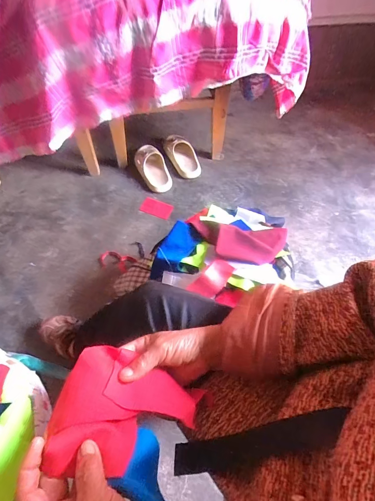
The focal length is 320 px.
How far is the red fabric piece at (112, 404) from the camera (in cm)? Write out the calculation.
Opposite edges: (52, 411), (196, 411)
True size across the line of sight ≈ 14.8 cm
Size in pixels = 196 - 52 = 144 px
Depth = focal length * true size / size in pixels = 320 * 14.8 / 144 = 32.9 cm
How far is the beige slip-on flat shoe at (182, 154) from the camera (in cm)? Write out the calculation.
Opposite edges: (170, 135), (195, 178)
True size across the line of sight ≈ 18.1 cm
Size in pixels = sqrt((195 - 170)^2 + (178 - 135)^2) = 50 px
Depth = focal length * true size / size in pixels = 320 * 18.1 / 50 = 115.8 cm
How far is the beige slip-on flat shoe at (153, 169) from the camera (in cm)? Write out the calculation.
Opposite edges: (141, 146), (164, 192)
True size across the line of sight ≈ 18.2 cm
Size in pixels = sqrt((164 - 141)^2 + (192 - 146)^2) = 51 px
Depth = focal length * true size / size in pixels = 320 * 18.2 / 51 = 114.2 cm
